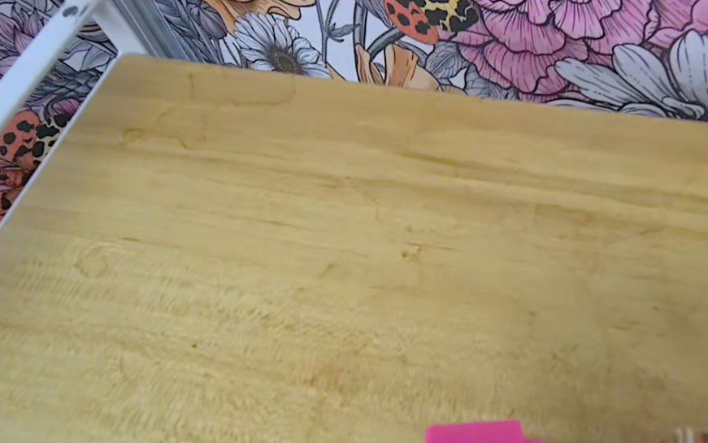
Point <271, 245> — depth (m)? 0.178 m
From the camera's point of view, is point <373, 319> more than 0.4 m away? No
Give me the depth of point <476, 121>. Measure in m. 0.185 m
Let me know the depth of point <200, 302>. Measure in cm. 17.3 cm
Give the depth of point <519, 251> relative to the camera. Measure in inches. 6.1 in
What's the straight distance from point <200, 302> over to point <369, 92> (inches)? 3.4 in
